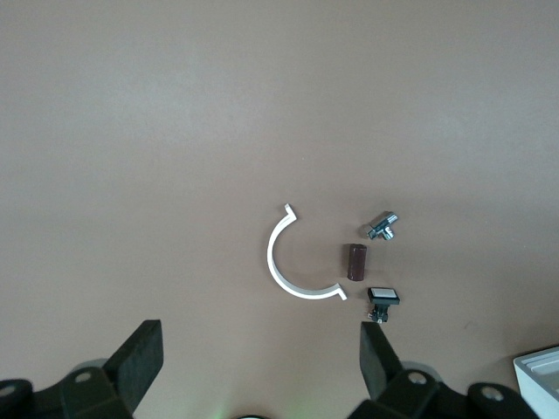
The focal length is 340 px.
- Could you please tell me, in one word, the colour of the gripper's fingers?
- Black
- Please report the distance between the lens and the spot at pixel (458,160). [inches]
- ~22.6 inches
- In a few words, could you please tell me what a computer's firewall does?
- Filters network traffic
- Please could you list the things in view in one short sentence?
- There is a white curved piece, a small metallic fitting, a dark brown cylinder, a small black part with a pale top, part of a white container and two black gripper fingers.
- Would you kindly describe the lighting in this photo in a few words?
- Soft and fairly even
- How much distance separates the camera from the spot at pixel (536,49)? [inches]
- ~21.2 inches
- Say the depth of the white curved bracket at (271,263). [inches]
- ~23.5 inches
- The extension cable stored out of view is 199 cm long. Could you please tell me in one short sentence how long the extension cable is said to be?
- The extension cable is said to be 199 cm long.
